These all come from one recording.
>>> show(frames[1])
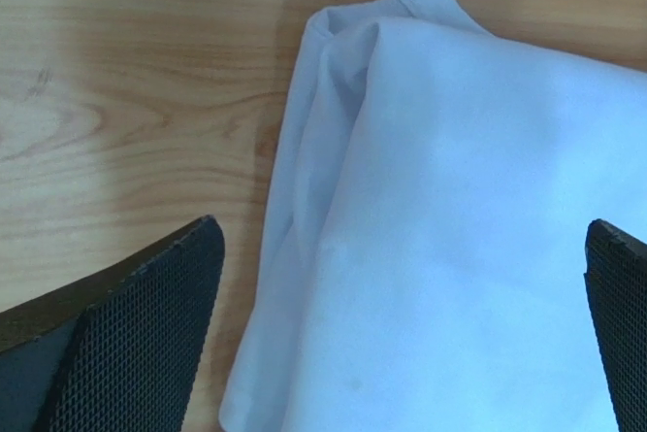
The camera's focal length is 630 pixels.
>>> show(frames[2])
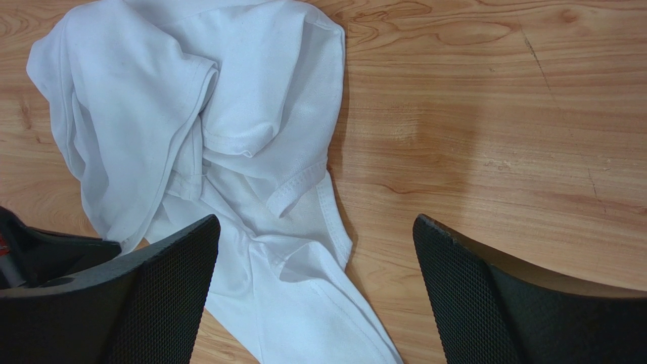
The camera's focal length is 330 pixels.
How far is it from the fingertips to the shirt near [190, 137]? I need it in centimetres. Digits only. 16.7
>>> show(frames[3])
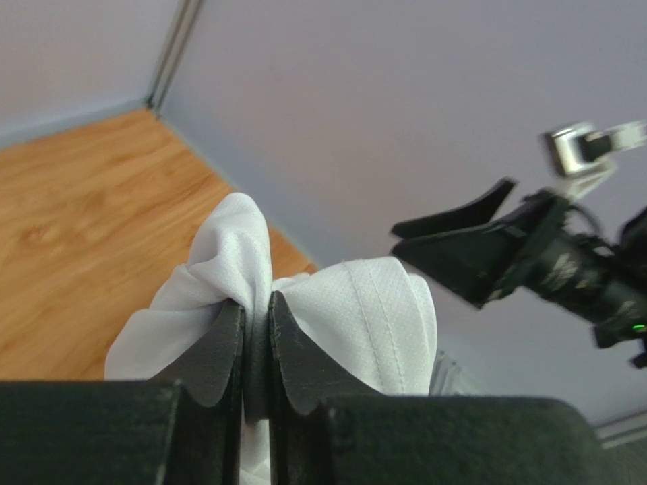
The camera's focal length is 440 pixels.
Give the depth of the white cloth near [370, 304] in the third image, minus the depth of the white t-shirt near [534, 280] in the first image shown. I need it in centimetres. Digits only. -7.8
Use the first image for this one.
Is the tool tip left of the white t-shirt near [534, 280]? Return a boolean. true
